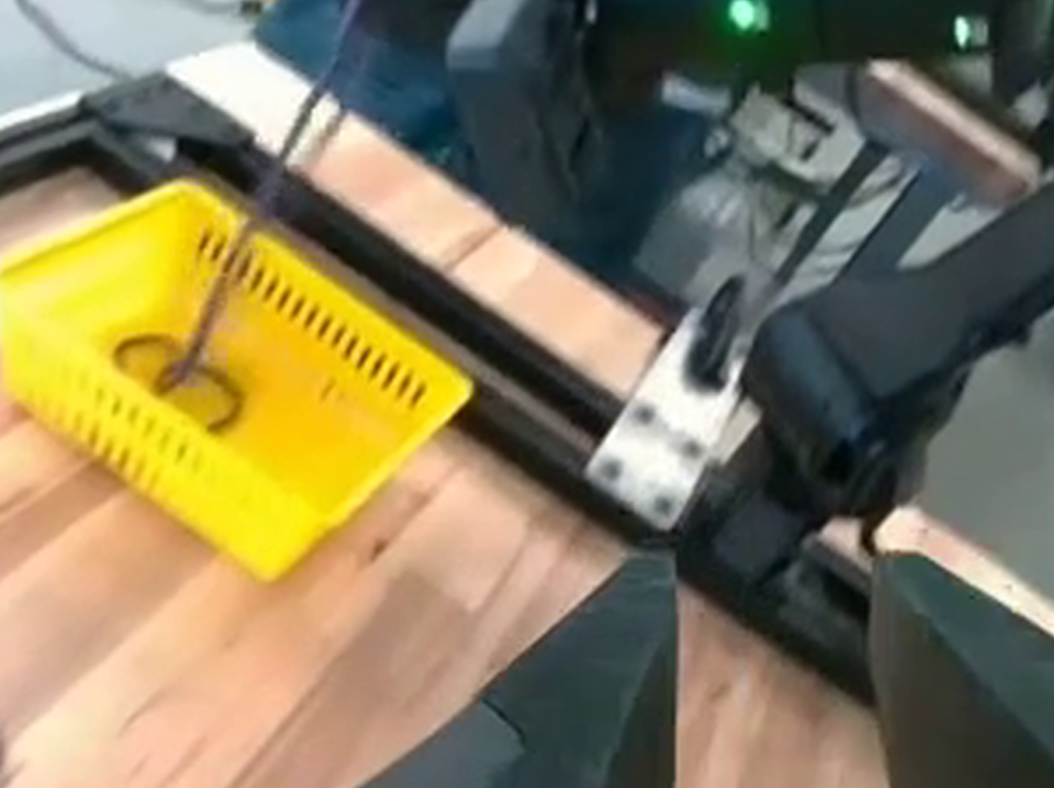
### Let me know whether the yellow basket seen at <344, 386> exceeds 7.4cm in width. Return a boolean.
True

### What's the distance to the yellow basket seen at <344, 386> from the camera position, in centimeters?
49.8cm.

